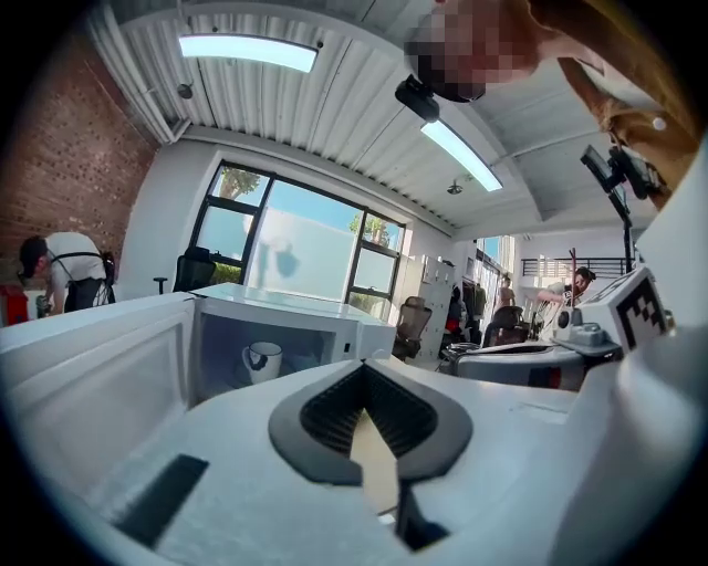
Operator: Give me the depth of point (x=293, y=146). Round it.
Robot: Around 78 in
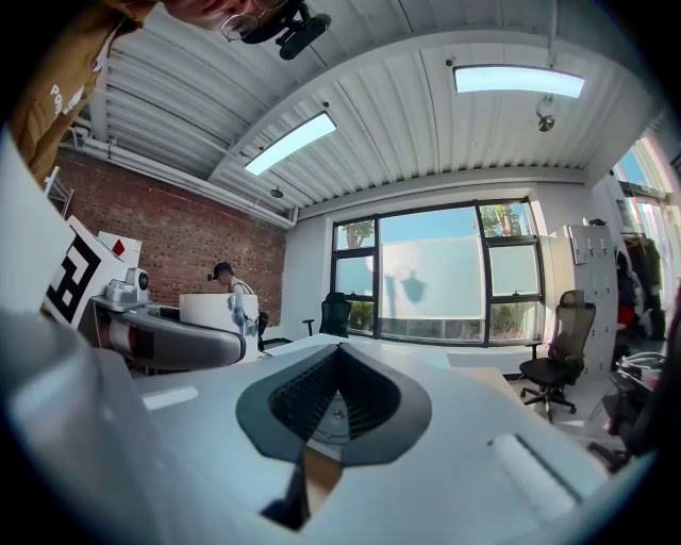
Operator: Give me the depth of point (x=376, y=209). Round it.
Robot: Around 105 in
